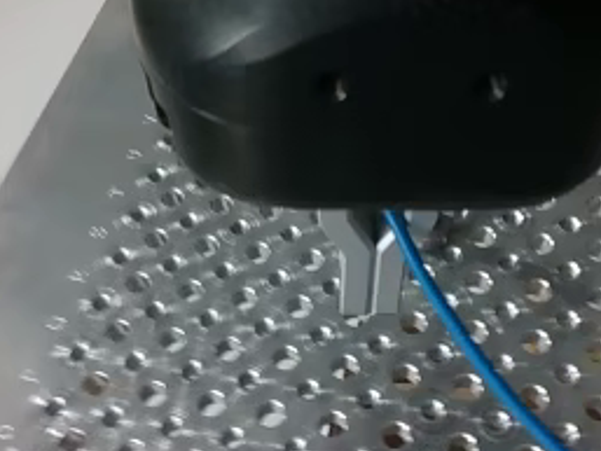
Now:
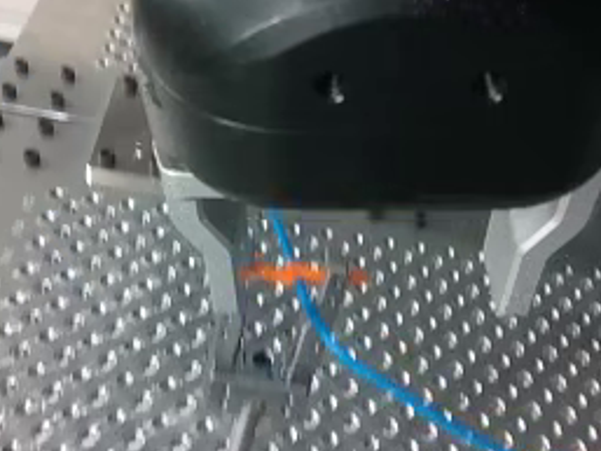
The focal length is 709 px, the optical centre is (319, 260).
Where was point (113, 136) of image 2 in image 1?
out of view
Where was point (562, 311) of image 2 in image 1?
out of view
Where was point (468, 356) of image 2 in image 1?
out of view
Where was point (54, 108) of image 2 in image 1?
out of view
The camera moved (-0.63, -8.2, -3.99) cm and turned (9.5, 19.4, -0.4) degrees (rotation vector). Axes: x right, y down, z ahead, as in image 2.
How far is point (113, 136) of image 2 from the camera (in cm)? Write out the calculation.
In image 1: out of view, so can't triangulate
Estimated depth ≈ 45.0 cm
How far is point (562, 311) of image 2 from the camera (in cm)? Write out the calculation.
In image 1: out of view, so can't triangulate
Estimated depth ≈ 43.4 cm
